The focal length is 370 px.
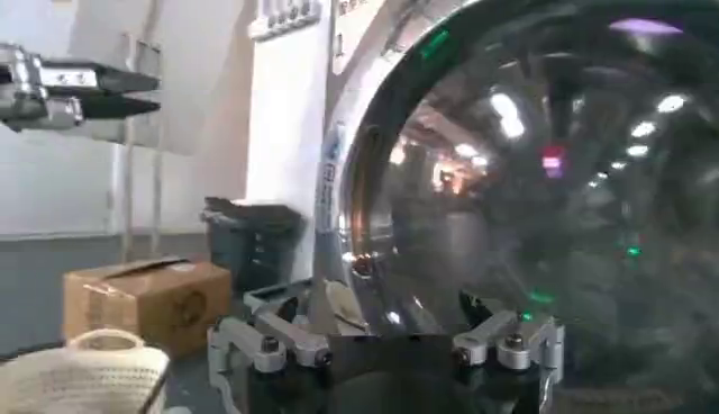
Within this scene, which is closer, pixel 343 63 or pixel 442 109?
pixel 442 109

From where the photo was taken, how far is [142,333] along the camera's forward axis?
3.290 ft

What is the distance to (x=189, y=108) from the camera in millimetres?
1655

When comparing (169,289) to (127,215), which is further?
(127,215)

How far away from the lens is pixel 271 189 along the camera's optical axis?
2.167 meters

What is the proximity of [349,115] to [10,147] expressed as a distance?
329.4 cm

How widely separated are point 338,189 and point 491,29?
250 millimetres

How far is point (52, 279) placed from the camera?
1818 mm

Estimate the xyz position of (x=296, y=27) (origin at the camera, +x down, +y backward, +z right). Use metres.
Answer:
(-1.034, -2.056, -0.377)

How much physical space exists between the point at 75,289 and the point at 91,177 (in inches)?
96.60

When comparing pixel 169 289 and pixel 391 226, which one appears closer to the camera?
pixel 391 226

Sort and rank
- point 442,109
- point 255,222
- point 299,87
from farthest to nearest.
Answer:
point 299,87, point 255,222, point 442,109

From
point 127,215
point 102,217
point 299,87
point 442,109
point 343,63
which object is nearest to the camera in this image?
point 442,109

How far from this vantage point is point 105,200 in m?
3.114

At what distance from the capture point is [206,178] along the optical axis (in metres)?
3.395

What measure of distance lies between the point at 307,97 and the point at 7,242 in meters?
2.274

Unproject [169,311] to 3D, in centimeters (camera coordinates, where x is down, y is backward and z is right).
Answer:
(28.1, -107.8, -56.8)

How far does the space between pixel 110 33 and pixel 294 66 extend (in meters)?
0.937

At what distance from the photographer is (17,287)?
1.664 metres

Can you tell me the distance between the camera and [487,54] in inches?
15.86

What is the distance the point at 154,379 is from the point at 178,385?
0.315 meters

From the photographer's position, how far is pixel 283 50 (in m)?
2.136

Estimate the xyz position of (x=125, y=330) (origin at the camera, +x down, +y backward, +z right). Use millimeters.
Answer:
(312, -997, -645)
